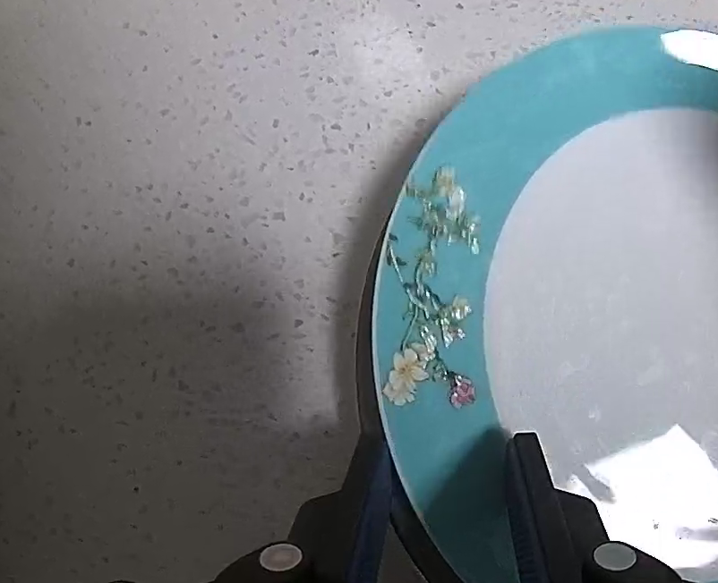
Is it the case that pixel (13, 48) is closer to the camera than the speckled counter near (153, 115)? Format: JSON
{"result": false}
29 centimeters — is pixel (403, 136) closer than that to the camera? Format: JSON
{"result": true}
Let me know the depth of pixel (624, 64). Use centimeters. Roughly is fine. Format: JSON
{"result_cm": 15}
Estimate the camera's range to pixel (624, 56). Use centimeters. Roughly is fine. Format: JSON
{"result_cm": 15}
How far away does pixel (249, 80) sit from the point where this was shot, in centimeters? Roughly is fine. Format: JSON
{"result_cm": 18}
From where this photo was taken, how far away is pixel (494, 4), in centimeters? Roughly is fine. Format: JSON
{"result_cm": 18}
